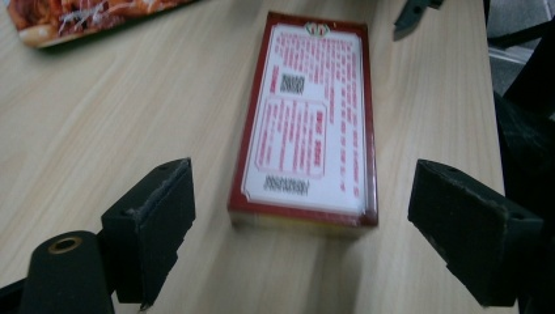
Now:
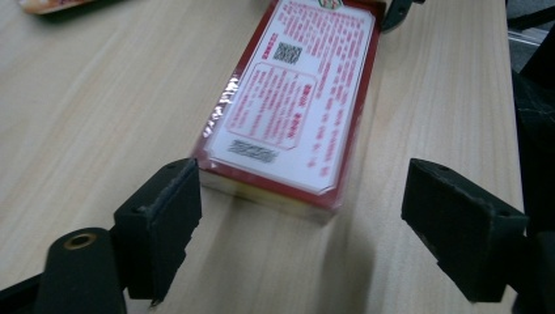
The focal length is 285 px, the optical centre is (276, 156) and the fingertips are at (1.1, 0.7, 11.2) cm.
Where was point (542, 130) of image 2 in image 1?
[526, 153]
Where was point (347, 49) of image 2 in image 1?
[345, 72]
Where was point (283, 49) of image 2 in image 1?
[287, 80]
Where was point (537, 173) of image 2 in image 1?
[522, 195]
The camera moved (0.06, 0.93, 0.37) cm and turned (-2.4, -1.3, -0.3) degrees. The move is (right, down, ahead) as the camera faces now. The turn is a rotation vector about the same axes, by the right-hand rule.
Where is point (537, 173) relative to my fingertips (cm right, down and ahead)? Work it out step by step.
Same point in image 1: (522, 195)
Lens distortion: small
Corrected for the turn = (522, 195) rotated by (2.4, 1.3, 0.3) degrees = (532, 185)
Shift in y = 185 - 173 = 12 px
Pixels from centre = 185 - 156 = 29 px
Depth = (focal length × move down - pixels from centre × move ahead) / shift = (285 × 0.93 - 29 × 0.37) / 12 = (265.05 - 10.73) / 12 = 254.32 / 12 = 21.2 cm
Right of the camera ≈ 19.7 cm
Down from the camera ≈ 1.3 cm
From the fingertips = (right, down, depth) - fingertips = (19.7, 1.3, 21.2) - (1.1, 0.7, 11.2) = (18.6, 0.6, 10.0) cm
If I closed now, would that point be between the fingertips? no
